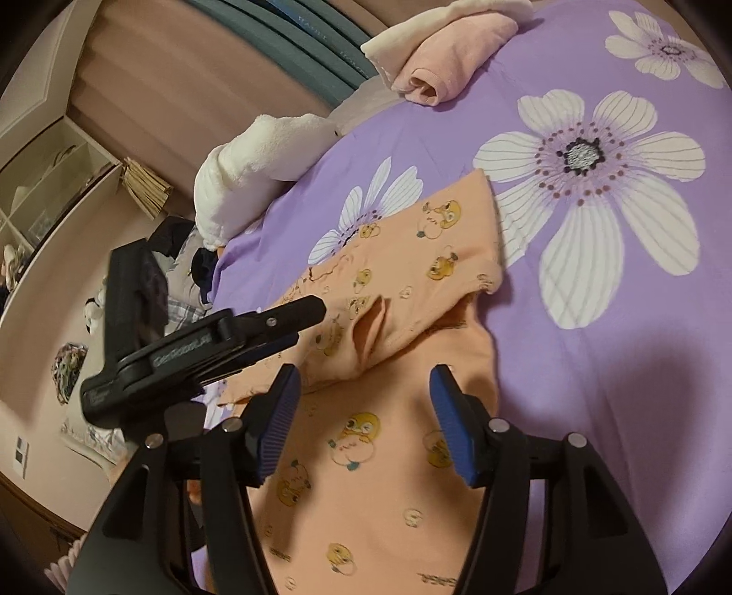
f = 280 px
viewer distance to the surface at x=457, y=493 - 0.113 m
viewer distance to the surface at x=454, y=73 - 0.261 m
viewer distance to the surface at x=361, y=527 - 0.134 m
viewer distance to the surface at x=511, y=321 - 0.148 m
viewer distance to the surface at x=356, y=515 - 0.142 m
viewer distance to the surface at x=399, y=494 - 0.134 m
